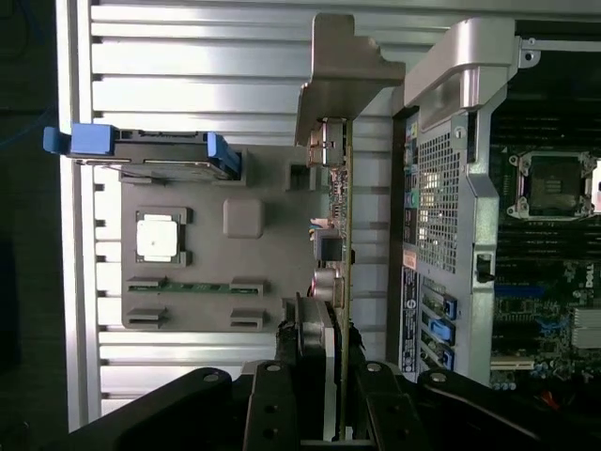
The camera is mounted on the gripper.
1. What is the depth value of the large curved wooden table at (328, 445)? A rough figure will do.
I can't tell, because I don't see any large curved wooden table.
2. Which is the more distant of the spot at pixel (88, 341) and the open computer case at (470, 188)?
the spot at pixel (88, 341)
